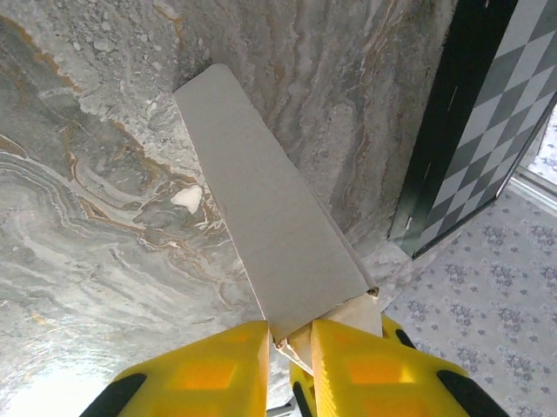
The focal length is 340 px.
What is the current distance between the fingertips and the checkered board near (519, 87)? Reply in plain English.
About 0.319 metres from the checkered board.

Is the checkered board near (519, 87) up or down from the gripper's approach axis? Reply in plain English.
Shift up.

